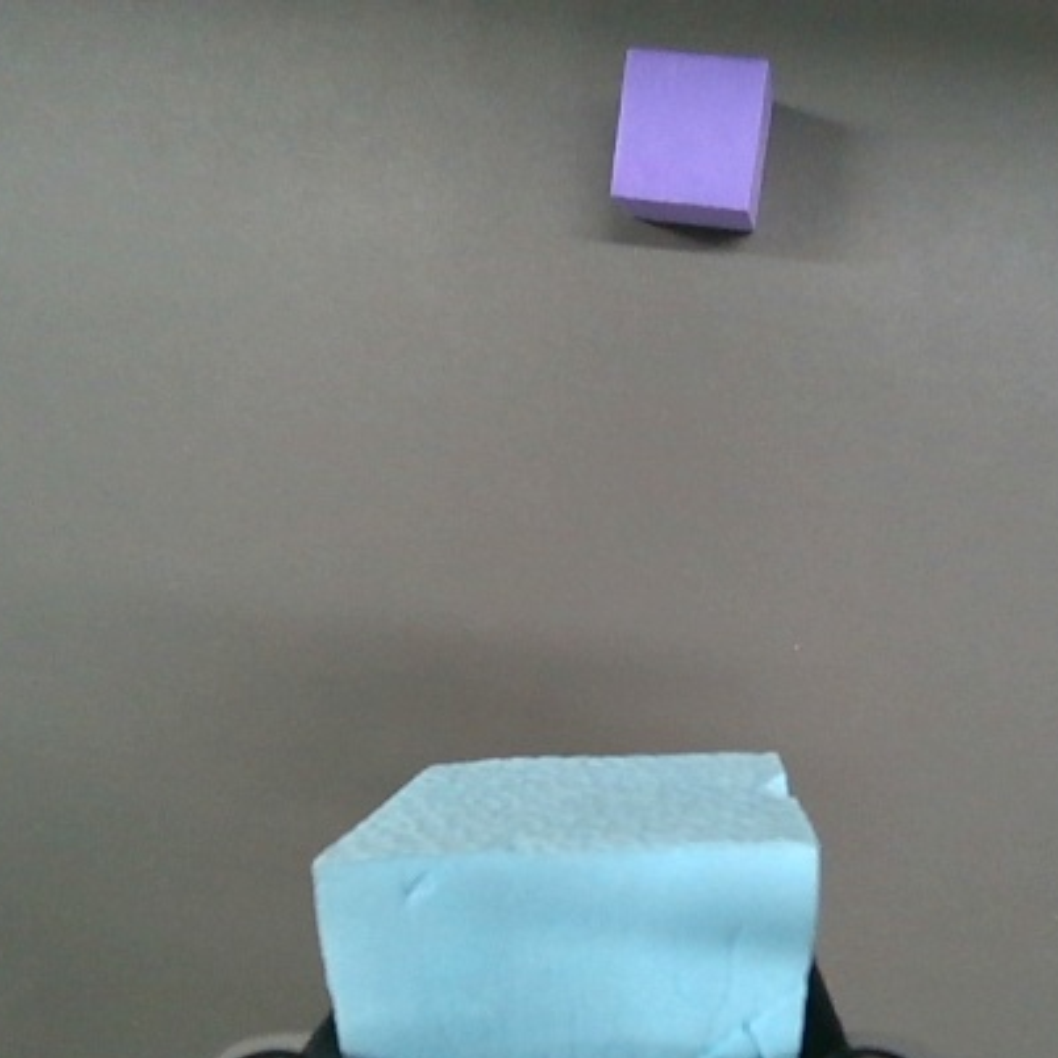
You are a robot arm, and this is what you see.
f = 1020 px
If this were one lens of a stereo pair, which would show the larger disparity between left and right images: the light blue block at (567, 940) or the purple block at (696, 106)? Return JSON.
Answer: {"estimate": "the light blue block"}
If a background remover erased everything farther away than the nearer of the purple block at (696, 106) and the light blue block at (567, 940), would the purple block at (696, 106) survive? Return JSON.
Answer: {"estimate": "no"}
